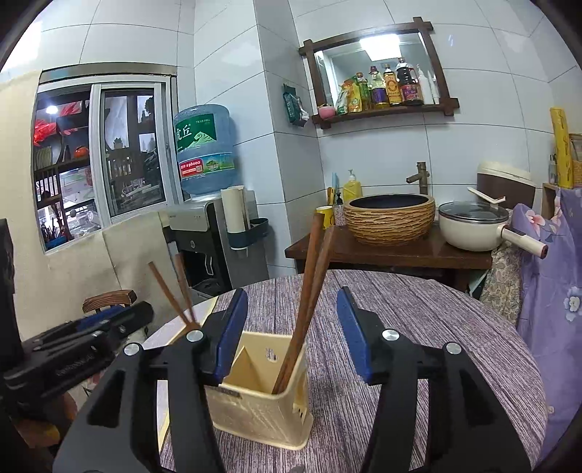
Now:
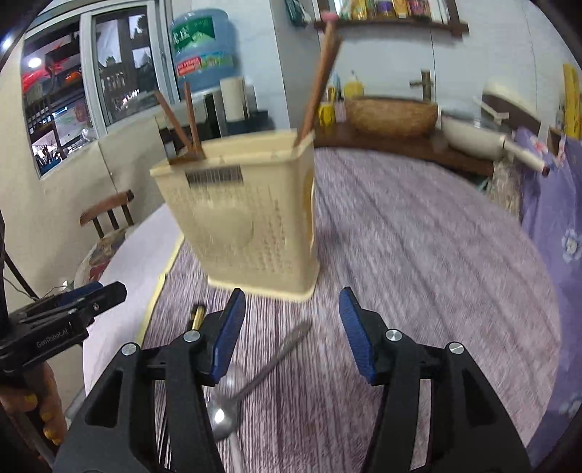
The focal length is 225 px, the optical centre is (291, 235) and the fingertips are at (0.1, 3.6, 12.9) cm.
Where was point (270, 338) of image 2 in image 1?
out of view
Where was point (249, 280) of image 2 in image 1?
[249, 431]
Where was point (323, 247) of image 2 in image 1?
[318, 401]
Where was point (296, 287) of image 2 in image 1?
[291, 441]
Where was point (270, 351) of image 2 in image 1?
out of view
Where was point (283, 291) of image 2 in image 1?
[280, 442]
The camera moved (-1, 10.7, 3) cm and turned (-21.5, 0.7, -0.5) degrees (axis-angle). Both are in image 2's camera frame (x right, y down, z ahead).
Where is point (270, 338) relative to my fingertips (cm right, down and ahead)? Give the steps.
In image 1: out of view, so can't triangulate
Depth by eye ≈ 19.5 cm
Right of the camera ≈ -2.0 cm
Down from the camera ≈ 9.8 cm
Offset = (right, down, depth) - fingertips = (-2.0, 9.8, 19.5) - (0.1, 3.6, 12.9) = (-2.1, 6.2, 6.6) cm
Between the fingers? no
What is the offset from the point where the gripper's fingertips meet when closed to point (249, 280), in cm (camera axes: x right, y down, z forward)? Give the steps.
In image 1: (249, 431)
Lens distortion: too large to triangulate
Depth by eye ≈ 22.9 cm
Right of the camera ≈ -4.4 cm
Down from the camera ≈ 4.7 cm
Offset = (right, down, depth) - fingertips = (-4.4, 4.7, 22.9) - (0.1, 3.6, 12.9) = (-4.5, 1.1, 10.0) cm
Between the fingers? no
